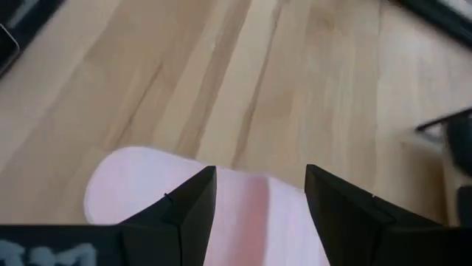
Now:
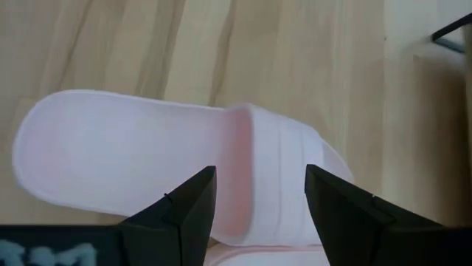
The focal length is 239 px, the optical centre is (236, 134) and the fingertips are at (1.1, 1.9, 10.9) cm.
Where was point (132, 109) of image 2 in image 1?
[173, 165]
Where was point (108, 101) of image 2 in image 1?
[157, 157]
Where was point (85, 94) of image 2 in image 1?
[141, 150]
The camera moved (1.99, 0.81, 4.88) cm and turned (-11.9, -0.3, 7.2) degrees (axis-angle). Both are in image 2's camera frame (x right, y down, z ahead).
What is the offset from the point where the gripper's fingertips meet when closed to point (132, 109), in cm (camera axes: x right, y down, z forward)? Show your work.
Match in image 1: (173, 165)
Lens distortion: small
With the camera's turn undone = (173, 165) rotated by (11.9, 0.3, -7.2) degrees = (176, 123)
Shift in x = 176 - 132 = 44 px
Pixels from centre = 176 - 236 = -60 px
Depth = (focal length · move right - pixels from centre · move ahead) / shift = (239 · 1.99 - (-60) · 4.88) / 44 = (475.61 - (-292.8)) / 44 = 768.41 / 44 = 17.5 cm
Right of the camera = (x - centre x) · depth / focal length = (132 - 236) · 17.5 / 239 = -7.6 cm
Down from the camera = (y - centre y) · depth / focal length = (109 - 134) · 17.5 / 239 = -1.8 cm
Offset = (right, down, depth) - fingertips = (-7.6, -1.8, 17.5) - (1.1, 1.9, 10.9) = (-8.7, -3.7, 6.6) cm
Is that point where the fingertips would close? no
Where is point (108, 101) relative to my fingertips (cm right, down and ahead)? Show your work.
Match in image 1: (157, 157)
Lens distortion: small
With the camera's turn undone = (157, 157) rotated by (11.9, 0.3, -7.2) degrees = (159, 117)
Shift in x = 159 - 108 = 51 px
Pixels from centre = 159 - 236 = -77 px
Depth = (focal length · move right - pixels from centre · move ahead) / shift = (239 · 1.99 - (-77) · 4.88) / 51 = (475.61 - (-375.76)) / 51 = 851.37 / 51 = 16.7 cm
Right of the camera = (x - centre x) · depth / focal length = (108 - 236) · 16.7 / 239 = -8.9 cm
Down from the camera = (y - centre y) · depth / focal length = (101 - 134) · 16.7 / 239 = -2.3 cm
Offset = (right, down, depth) - fingertips = (-8.9, -2.3, 16.7) - (1.1, 1.9, 10.9) = (-10.0, -4.2, 5.8) cm
Is that point where the fingertips would close? no
